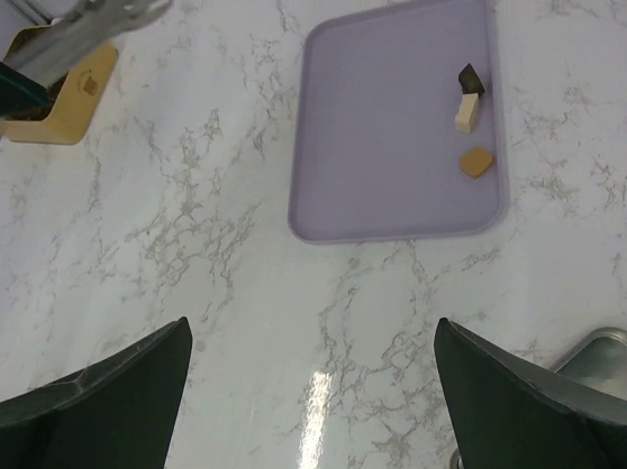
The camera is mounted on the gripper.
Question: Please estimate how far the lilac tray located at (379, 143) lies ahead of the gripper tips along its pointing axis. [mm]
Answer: 343 millimetres

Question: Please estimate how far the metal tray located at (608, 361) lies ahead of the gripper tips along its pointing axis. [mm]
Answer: 88 millimetres

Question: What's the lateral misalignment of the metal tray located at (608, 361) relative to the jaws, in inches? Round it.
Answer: right: 9 inches

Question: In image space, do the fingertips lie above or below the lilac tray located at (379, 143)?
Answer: below

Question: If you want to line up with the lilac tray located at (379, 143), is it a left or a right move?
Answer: right

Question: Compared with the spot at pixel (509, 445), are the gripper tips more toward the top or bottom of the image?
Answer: top

